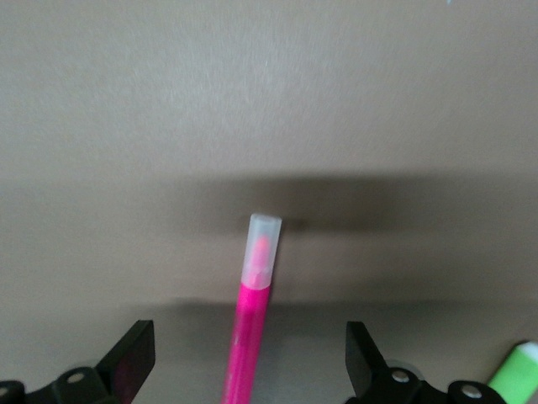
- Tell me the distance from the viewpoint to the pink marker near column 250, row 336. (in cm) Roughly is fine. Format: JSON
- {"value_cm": 17}
